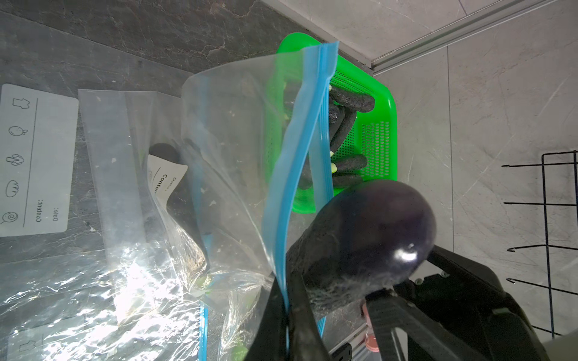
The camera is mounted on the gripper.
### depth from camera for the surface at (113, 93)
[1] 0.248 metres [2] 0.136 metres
1

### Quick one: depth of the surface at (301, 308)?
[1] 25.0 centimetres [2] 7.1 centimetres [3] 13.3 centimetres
2

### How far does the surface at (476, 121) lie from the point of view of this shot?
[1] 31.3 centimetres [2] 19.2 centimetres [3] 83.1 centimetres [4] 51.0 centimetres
4

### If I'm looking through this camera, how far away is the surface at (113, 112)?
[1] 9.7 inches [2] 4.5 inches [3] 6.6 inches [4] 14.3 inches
1

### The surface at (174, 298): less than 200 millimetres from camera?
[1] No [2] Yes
1

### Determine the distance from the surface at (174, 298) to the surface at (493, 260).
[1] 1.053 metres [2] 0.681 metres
2

